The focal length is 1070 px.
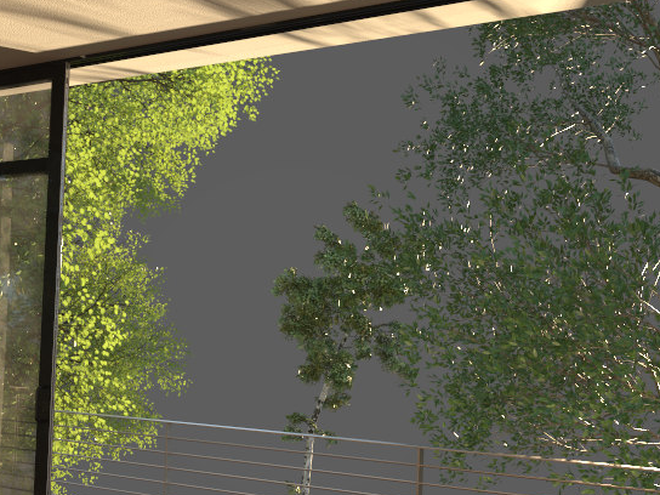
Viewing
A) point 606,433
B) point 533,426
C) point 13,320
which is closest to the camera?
point 13,320

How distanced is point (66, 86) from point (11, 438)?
65.0 inches

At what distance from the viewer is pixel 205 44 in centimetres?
464

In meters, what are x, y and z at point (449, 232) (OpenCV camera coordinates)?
(1.27, -0.16, 11.29)

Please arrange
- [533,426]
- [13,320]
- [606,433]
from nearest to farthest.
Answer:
[13,320]
[606,433]
[533,426]

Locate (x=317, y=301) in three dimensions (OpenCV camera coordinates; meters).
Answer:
(-0.26, 1.18, 23.39)

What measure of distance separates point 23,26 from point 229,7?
0.82 meters

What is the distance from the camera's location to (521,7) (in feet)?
14.0

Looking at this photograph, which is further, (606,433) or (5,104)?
(606,433)

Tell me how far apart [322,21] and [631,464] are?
4153mm

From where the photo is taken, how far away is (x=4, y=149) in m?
5.30

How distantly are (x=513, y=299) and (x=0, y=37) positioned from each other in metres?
5.29

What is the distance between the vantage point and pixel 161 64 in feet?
18.0

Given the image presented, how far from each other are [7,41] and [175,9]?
37.7 inches

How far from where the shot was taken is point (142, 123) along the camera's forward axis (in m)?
11.8

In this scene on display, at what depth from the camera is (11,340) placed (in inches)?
203

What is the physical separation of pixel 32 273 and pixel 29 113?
76 centimetres

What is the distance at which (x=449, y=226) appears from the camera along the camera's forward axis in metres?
10.9

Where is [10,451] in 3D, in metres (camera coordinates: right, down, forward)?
(-1.49, 0.96, 5.08)

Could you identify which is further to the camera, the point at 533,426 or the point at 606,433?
the point at 533,426

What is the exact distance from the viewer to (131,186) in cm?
1536

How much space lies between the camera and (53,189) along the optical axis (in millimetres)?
5038
